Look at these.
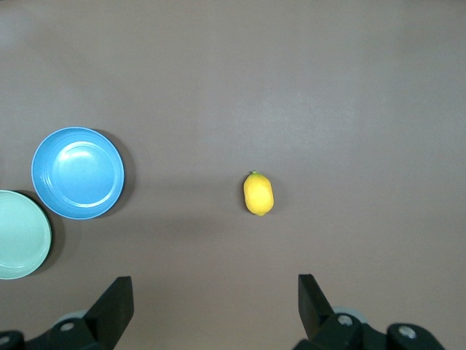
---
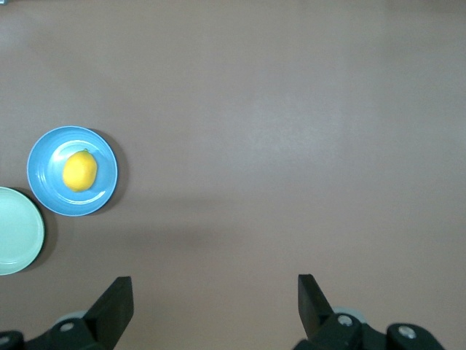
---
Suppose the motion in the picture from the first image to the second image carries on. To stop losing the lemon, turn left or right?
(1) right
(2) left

2

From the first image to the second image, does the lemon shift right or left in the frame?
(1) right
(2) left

2

